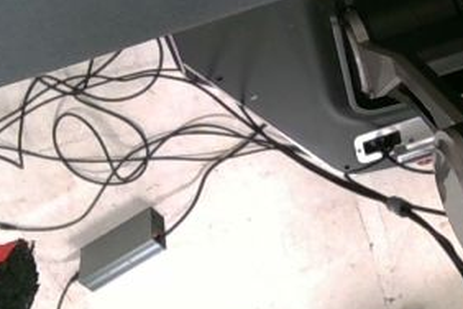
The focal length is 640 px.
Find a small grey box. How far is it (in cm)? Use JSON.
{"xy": [128, 244], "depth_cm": 141.8}
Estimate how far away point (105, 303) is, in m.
1.606
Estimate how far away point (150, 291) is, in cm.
160.9
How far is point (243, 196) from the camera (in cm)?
146.6
